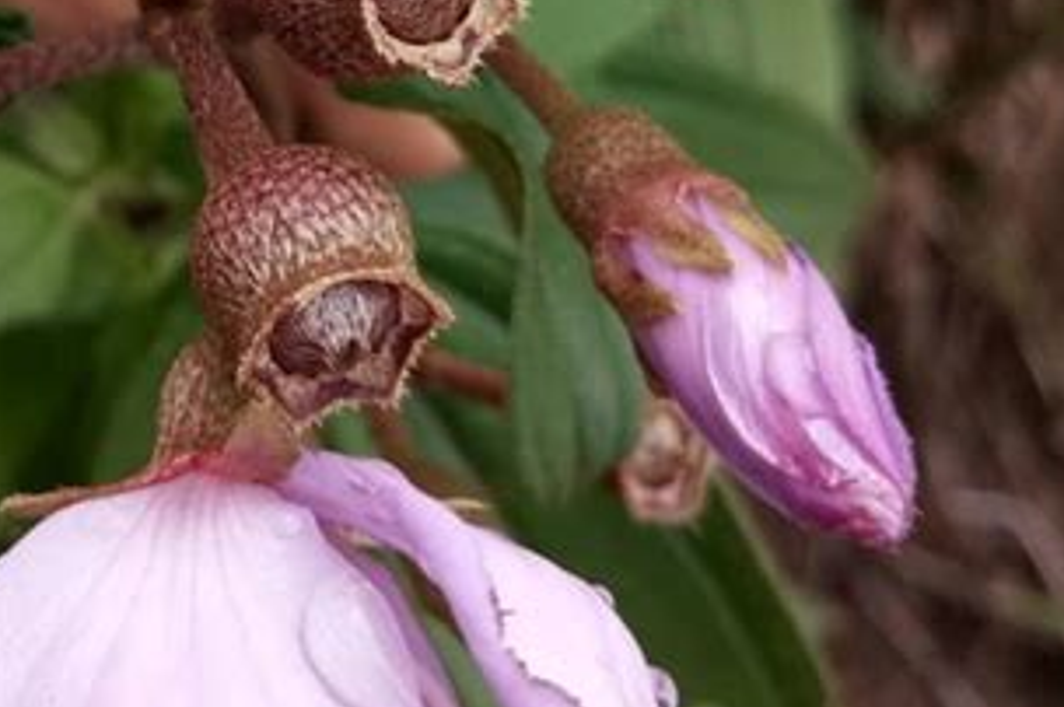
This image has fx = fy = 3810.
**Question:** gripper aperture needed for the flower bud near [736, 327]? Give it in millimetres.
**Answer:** From the image, the width of the flower bud near [736, 327] is estimated at 10 mm.

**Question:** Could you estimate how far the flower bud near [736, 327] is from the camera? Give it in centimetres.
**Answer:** From the viewpoint of this photo, the flower bud near [736, 327] is 19.4 cm away.

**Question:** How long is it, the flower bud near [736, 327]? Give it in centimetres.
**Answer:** In the real world, the longest dimension of the flower bud near [736, 327] is about 2.7 cm.

